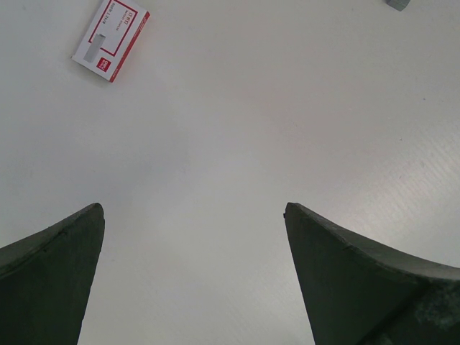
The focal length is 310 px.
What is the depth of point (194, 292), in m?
0.282
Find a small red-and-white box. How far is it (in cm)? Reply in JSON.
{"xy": [121, 18], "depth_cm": 26.6}
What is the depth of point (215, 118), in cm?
27.3
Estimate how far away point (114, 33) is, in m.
0.267
